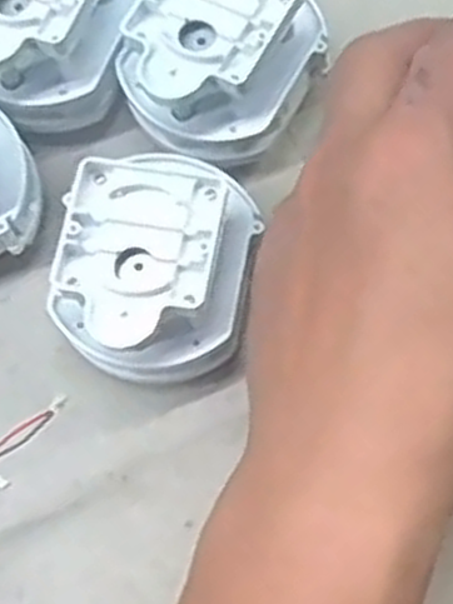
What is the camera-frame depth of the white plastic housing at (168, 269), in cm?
30.7
